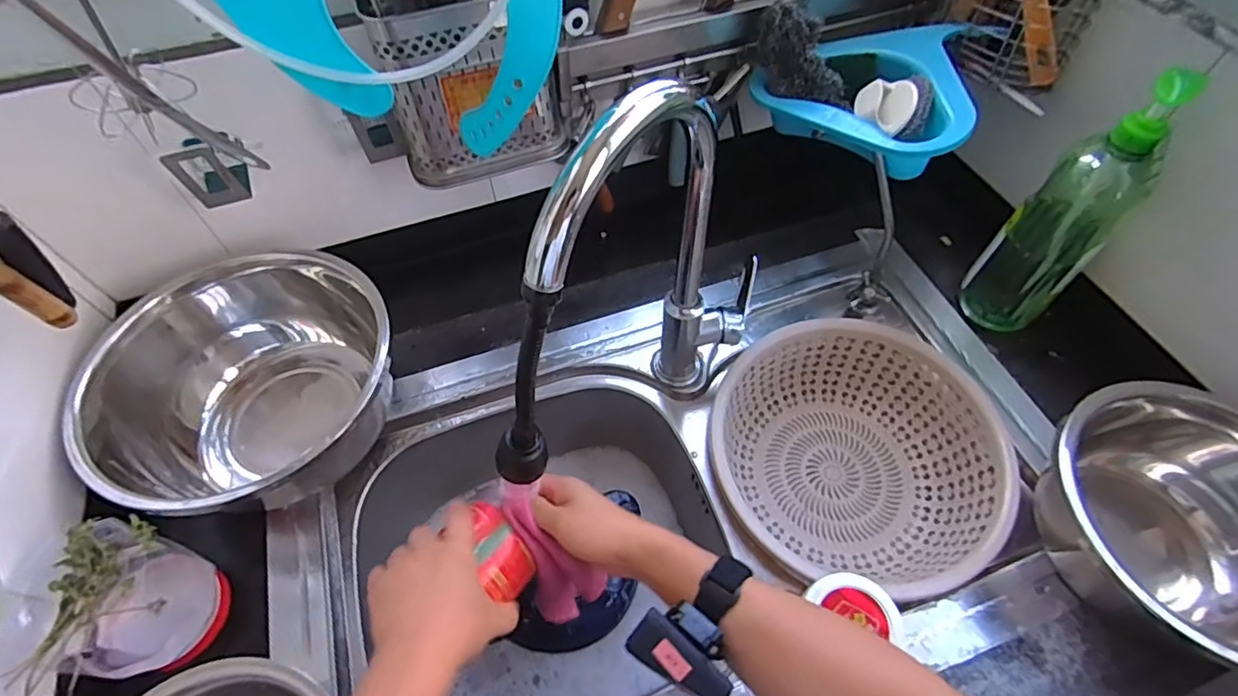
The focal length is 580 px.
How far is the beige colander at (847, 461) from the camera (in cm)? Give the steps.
Endpoints: (710, 461), (1018, 461)
True span ≈ 34.2 cm
Span in the image = 1018 − 710 = 308 px
Distance from the camera = focal length × true span / span in the image = 580 × 34.2 / 308 = 64.4 cm
